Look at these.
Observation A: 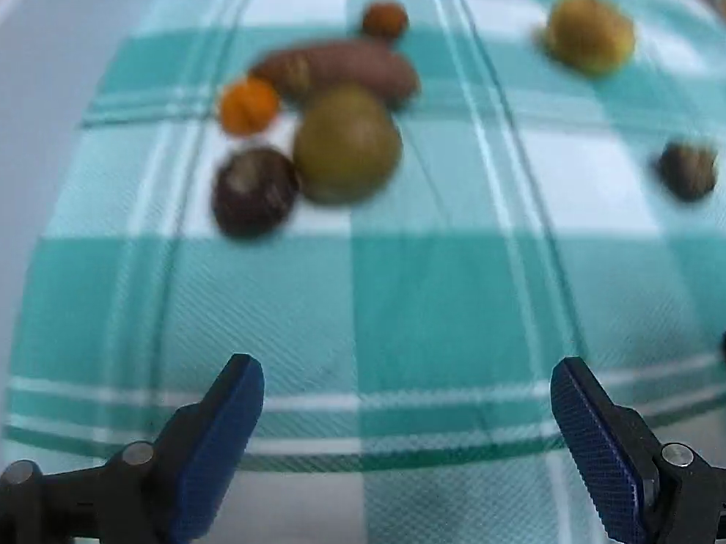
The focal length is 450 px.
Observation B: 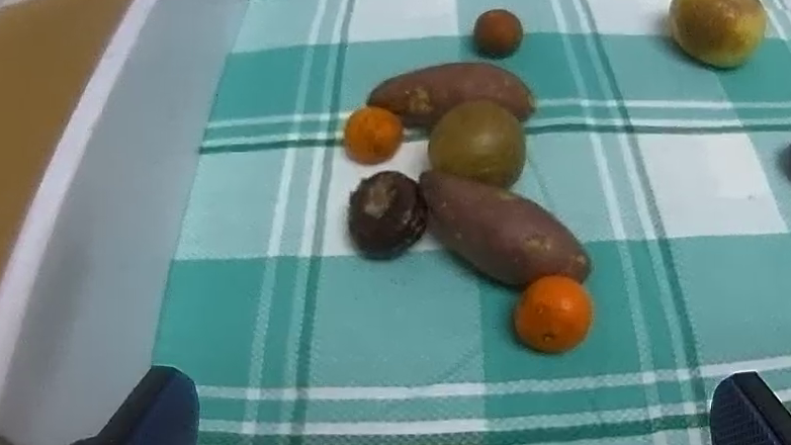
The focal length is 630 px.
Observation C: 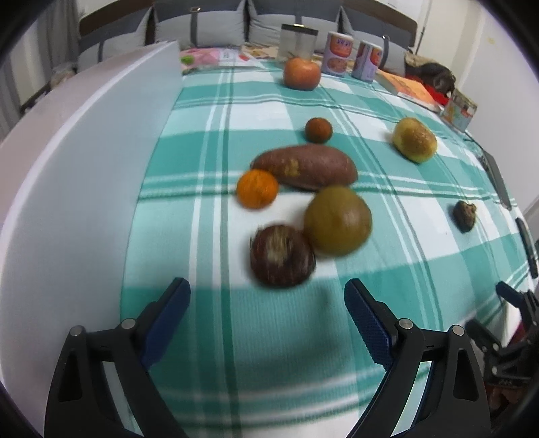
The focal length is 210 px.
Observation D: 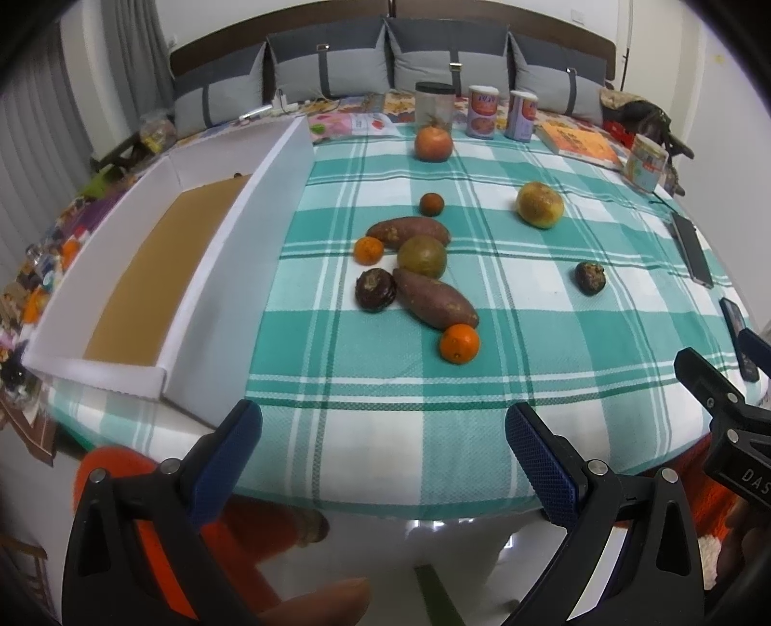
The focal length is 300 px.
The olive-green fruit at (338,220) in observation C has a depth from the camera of 12.0 cm.
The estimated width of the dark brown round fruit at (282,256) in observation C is 4.0 cm.
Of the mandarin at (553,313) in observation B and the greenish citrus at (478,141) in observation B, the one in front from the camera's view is the mandarin.
